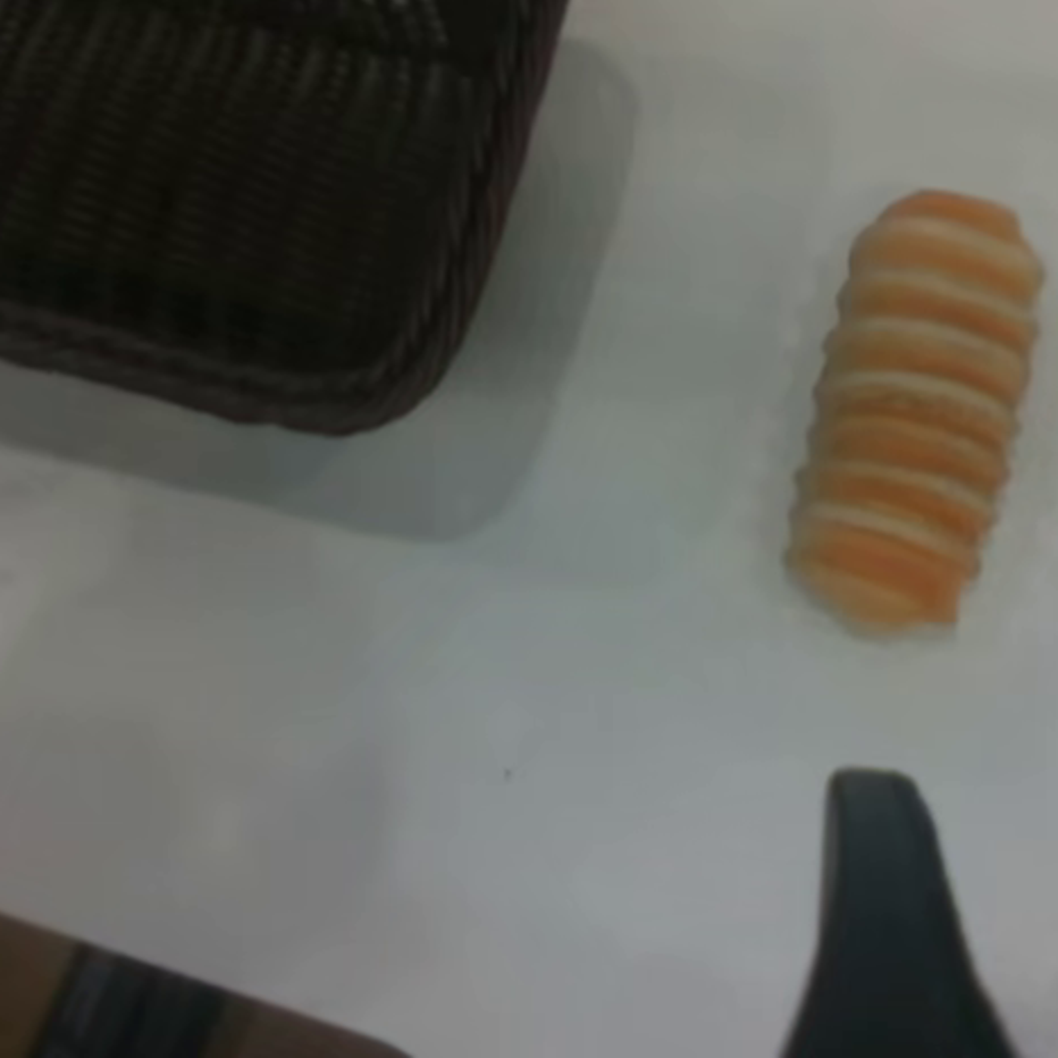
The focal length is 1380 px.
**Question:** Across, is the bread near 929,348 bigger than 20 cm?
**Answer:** no

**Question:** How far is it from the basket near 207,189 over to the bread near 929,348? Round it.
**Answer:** Between the basket near 207,189 and the bread near 929,348, the distance is 27 cm.

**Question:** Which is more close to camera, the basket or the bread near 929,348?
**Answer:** Between the basket and the bread near 929,348, the one that comes first in depth is the bread.

